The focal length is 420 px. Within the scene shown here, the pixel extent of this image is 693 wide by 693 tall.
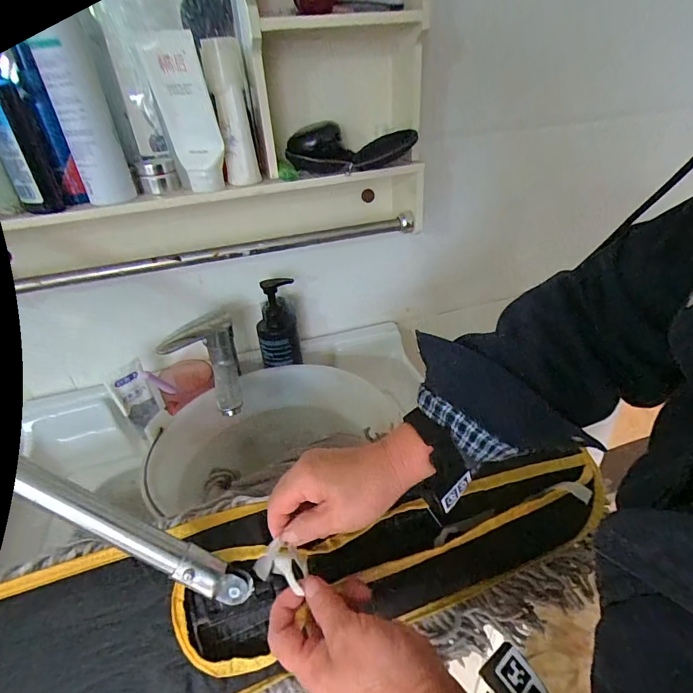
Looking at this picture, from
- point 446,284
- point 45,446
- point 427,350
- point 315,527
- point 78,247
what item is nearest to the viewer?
point 315,527

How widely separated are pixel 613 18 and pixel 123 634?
1007 millimetres

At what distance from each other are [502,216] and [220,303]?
20.63 inches

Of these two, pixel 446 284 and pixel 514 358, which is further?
pixel 446 284

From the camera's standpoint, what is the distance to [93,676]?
324 millimetres

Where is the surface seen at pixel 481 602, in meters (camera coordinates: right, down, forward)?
(0.124, 0.235, 0.385)

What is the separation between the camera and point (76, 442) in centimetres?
61.1

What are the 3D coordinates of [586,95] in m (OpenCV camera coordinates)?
(0.392, -0.409, 0.683)

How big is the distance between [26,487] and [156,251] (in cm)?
36.6

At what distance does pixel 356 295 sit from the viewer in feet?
2.345

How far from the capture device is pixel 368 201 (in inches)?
24.90

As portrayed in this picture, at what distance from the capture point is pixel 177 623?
340 millimetres

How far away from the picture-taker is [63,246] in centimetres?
53.1

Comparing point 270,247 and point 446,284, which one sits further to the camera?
point 446,284

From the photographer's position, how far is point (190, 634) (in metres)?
0.339

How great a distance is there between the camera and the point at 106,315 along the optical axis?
60.1 cm

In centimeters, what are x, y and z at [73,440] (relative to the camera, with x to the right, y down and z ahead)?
(-39.8, 13.7, 61.1)

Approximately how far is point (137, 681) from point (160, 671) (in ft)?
0.059

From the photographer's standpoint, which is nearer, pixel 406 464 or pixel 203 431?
pixel 406 464

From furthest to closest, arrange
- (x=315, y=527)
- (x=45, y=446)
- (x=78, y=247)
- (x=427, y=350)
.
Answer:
(x=45, y=446), (x=78, y=247), (x=427, y=350), (x=315, y=527)

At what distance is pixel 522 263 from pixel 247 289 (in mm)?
545

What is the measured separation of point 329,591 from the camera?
31.6 cm

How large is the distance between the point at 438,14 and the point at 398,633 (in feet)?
2.142
